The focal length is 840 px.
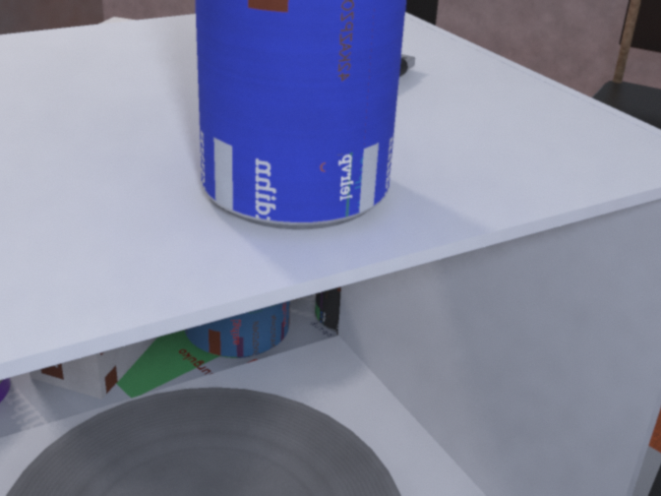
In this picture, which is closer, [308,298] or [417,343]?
[417,343]

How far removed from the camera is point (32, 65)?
0.40 meters

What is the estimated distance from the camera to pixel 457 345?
526mm

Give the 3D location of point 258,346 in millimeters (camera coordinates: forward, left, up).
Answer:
(642, 55, -75)

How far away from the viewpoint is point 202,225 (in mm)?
275

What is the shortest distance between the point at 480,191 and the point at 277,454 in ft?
0.98

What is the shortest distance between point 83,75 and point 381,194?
0.18 m

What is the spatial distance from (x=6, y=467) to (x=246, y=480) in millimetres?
154

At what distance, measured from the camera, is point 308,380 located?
0.62m

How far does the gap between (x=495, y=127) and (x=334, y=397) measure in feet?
0.99

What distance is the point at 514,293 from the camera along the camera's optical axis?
465 millimetres

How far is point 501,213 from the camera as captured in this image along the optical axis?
0.958ft

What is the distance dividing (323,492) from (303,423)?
5.6 cm

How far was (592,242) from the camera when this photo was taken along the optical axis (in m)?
0.41

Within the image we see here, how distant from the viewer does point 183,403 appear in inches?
22.64

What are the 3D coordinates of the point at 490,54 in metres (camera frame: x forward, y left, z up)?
(0.442, -0.083, 0.101)

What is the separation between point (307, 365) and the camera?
0.64 meters

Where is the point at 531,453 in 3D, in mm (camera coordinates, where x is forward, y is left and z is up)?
(484, -114, -117)

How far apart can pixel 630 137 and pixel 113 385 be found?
40.9 cm
